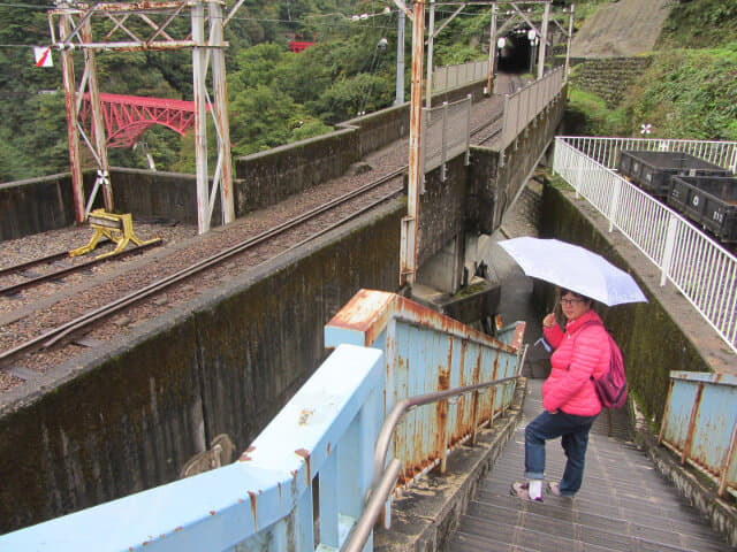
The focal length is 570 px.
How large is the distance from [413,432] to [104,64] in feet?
165

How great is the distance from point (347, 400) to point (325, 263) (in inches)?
243

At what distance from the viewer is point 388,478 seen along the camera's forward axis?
196 centimetres

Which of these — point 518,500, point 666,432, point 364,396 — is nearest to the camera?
point 364,396

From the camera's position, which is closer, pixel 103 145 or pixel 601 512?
pixel 601 512

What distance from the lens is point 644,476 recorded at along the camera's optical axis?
18.1 ft

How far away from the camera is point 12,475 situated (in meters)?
3.61

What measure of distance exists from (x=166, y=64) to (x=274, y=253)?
166 feet

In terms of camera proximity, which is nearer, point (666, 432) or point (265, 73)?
point (666, 432)

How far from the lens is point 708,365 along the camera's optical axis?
20.5 ft

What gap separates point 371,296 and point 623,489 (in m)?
3.74

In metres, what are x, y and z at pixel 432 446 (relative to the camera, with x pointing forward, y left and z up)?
(3.67, -0.41, -1.11)

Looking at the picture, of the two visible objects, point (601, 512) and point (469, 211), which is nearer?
point (601, 512)

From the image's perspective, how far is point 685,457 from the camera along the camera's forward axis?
17.3ft

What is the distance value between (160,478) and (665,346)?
6.39m

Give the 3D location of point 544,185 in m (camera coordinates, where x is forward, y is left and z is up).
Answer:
(17.50, -5.42, 2.79)

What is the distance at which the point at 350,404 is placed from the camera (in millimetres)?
1577

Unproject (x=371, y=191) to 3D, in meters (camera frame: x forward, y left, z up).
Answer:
(12.39, -0.06, 1.85)

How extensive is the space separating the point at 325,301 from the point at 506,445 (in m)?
3.14

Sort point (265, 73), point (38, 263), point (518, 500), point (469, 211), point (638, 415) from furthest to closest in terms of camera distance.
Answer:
1. point (265, 73)
2. point (469, 211)
3. point (38, 263)
4. point (638, 415)
5. point (518, 500)

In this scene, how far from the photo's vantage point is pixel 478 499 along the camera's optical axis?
4.05 meters

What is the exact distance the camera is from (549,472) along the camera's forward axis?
203 inches

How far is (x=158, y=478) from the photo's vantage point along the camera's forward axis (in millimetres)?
4871
